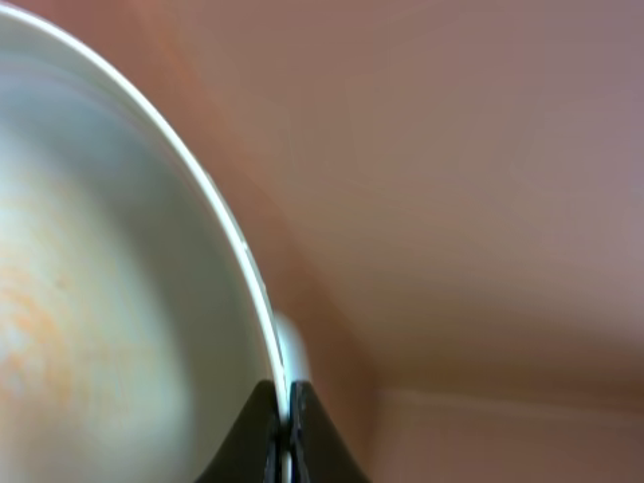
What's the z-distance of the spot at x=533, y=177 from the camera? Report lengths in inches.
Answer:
16.5 in
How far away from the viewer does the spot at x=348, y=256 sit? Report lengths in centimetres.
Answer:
58.9 cm
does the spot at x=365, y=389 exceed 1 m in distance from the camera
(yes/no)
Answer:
no
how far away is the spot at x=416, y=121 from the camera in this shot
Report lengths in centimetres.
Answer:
40.8 cm
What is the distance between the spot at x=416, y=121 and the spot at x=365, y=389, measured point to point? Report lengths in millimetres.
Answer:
493 mm
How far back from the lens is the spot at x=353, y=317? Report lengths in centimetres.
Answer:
70.4 cm
